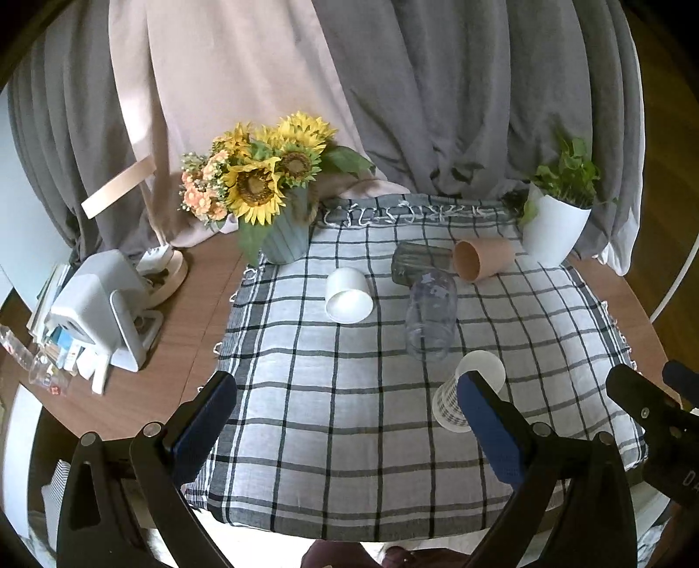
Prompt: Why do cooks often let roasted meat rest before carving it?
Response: Resting helps the meat keep more of its juices when it is cut.

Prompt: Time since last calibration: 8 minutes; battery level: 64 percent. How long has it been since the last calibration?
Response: It has been 8 minutes since the last calibration.

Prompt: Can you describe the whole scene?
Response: A wooden table partly covered by a black and white checked cloth stands in front of grey and pale pink curtains. Several cups and glasses lie on the cloth, with a vase of sunflowers and a leafy potted plant towards the back. Dark robot arms or grippers reach in from the lower edge and the right side.

Prompt: I need to know which of the wooden table at x=192, y=323 and the plain white cup at x=348, y=295 is farther from the camera.
Response: the wooden table

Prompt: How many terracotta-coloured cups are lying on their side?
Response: Just one.

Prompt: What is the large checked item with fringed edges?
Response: It is a tablecloth.

Prompt: How far is the plain white cup at x=348, y=295 from the wooden table at x=192, y=323?
Response: 12.0 inches

